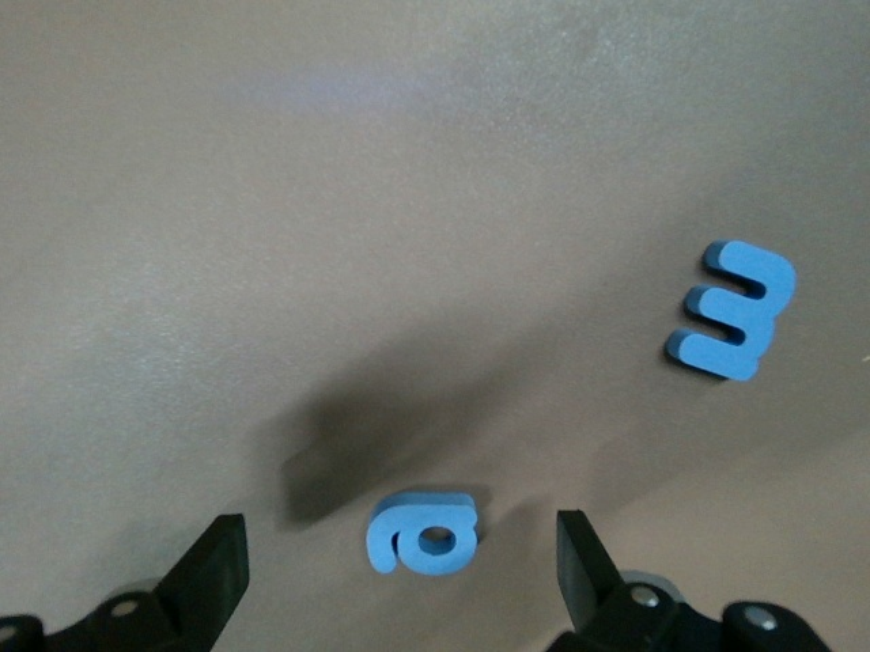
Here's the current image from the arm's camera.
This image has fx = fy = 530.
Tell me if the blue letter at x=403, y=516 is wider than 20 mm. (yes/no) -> Yes.
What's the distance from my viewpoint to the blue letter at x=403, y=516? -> 15 cm.
